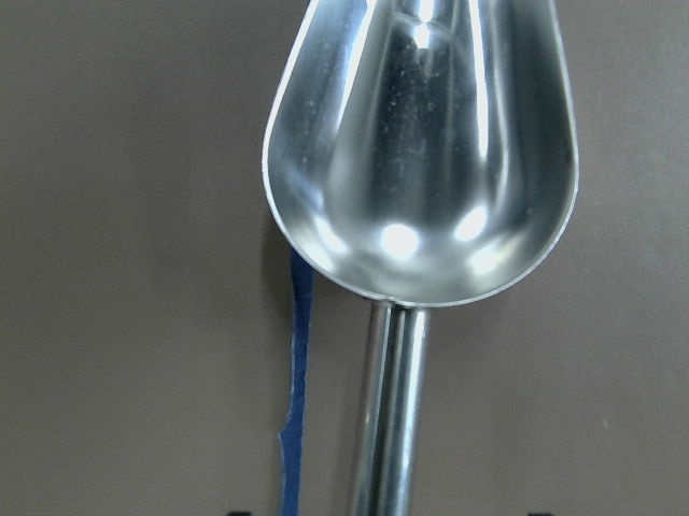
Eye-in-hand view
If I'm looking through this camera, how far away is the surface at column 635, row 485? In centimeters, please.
19.4 cm.

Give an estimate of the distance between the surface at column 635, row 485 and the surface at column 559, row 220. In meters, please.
0.112 m.

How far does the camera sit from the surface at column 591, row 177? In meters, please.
0.196 m.

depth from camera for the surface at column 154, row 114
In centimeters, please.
20.2 cm.

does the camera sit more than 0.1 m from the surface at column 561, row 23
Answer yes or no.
Yes.

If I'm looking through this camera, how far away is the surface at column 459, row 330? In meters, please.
0.197 m.

